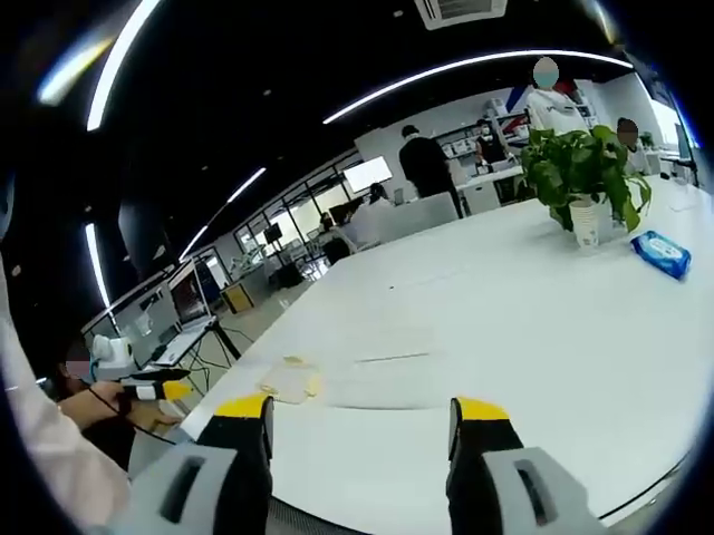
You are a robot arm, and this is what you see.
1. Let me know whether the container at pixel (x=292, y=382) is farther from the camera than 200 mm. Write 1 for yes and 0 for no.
1
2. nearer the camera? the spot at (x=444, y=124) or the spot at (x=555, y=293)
spot at (x=555, y=293)
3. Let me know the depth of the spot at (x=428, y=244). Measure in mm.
916
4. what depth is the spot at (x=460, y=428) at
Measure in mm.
73
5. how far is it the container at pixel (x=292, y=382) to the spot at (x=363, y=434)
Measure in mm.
233
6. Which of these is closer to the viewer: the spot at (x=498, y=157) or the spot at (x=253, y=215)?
spot at (x=498, y=157)
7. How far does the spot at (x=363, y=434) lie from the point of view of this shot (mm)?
276
